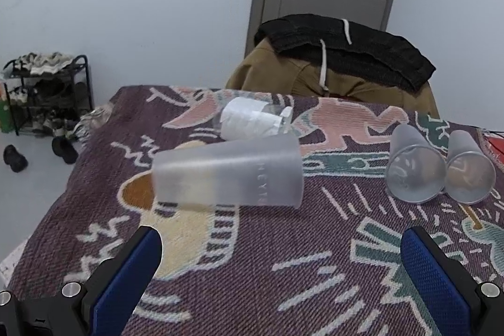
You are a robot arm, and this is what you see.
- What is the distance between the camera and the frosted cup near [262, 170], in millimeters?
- 278 mm
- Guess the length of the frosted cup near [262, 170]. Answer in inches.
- 5.9 in
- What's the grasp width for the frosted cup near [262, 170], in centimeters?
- 6.6 cm
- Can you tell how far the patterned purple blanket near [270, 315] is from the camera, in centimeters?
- 20.7 cm
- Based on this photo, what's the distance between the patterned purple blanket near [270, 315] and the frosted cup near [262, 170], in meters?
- 0.136 m
